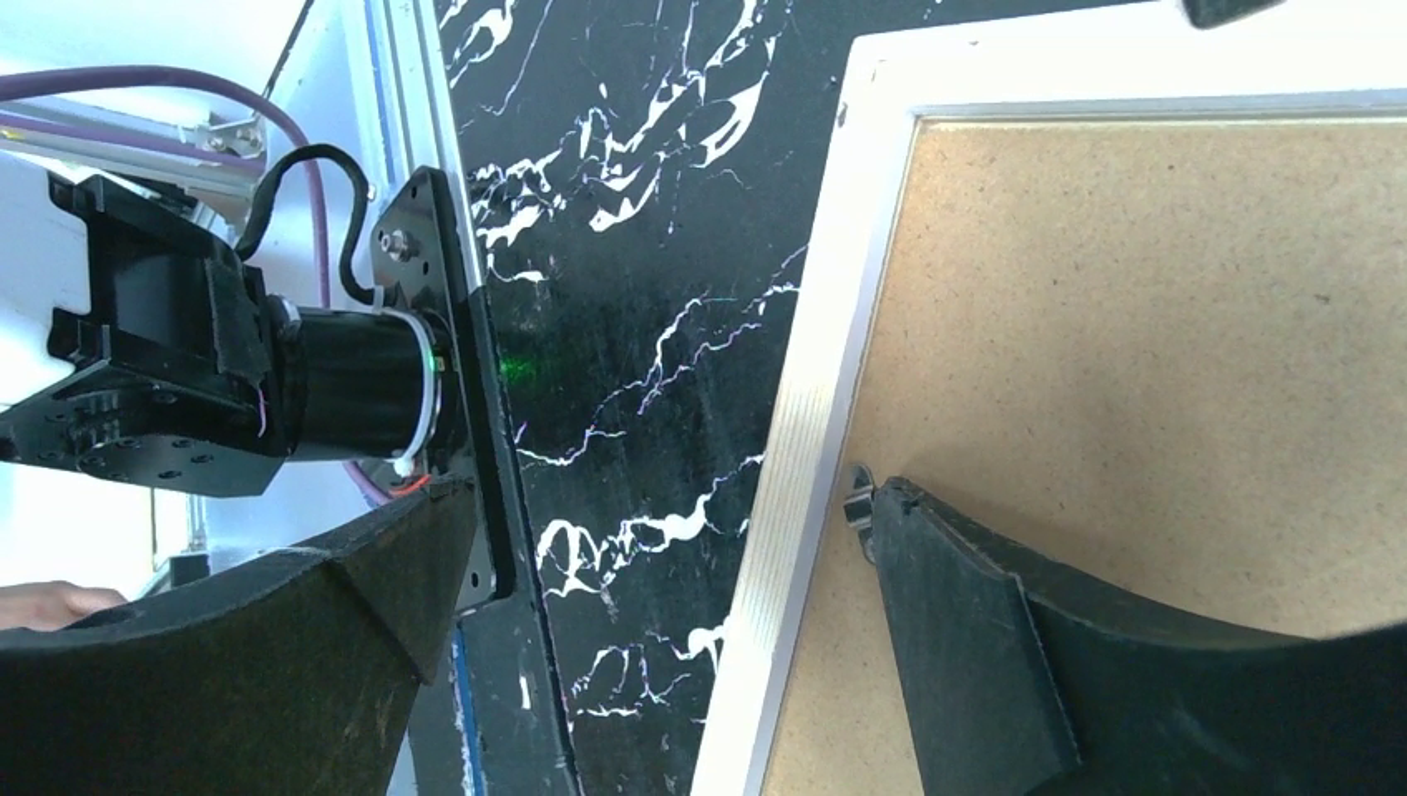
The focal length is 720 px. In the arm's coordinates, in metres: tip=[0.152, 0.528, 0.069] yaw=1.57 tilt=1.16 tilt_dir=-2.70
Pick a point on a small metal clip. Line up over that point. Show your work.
Small metal clip: pixel (858, 498)
Spot straight below the gripper: (755, 488)
Gap right in the picture ≈ 0.023 m
Gap up in the picture ≈ -0.002 m
Picture right, in the arm's axes = (cos(yaw), sin(yaw)) = (cos(1.57), sin(1.57)) = (0.001, 1.000)
Picture up, in the arm's axes = (-sin(yaw), cos(yaw)) = (-1.000, 0.001)
Move = gap right × picture right + gap up × picture up = 0.023 × (0.001, 1.000) + (-0.002) × (-1.000, 0.001) = (0.002, 0.023) m
Target = tip + move = (0.152, 0.528) + (0.002, 0.023) = (0.154, 0.551) m
Distance to move = √(0.002² + 0.023²) = 0.023 m
Lined up to begin with (within 0.02 m)? 0.023 ≥ 0.02, so no
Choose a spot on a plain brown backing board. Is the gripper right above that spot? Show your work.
Plain brown backing board: pixel (1160, 334)
Spot straight below the gripper: (755, 488)
Gap right in the picture ≈ 0.083 m
Gap up in the picture ≈ 0.026 m
Picture right, in the arm's axes = (cos(yaw), sin(yaw)) = (cos(1.57), sin(1.57)) = (0.001, 1.000)
Picture up, in the arm's axes = (-sin(yaw), cos(yaw)) = (-1.000, 0.001)
Move = gap right × picture right + gap up × picture up = 0.083 × (0.001, 1.000) + 0.026 × (-1.000, 0.001) = (-0.026, 0.083) m
Target = tip + move = (0.152, 0.528) + (-0.026, 0.083) = (0.126, 0.611) m
Distance to move = √((-0.026)² + 0.083²) = 0.087 m
Lined up (within 0.02 m)? 0.087 ≥ 0.02, so no
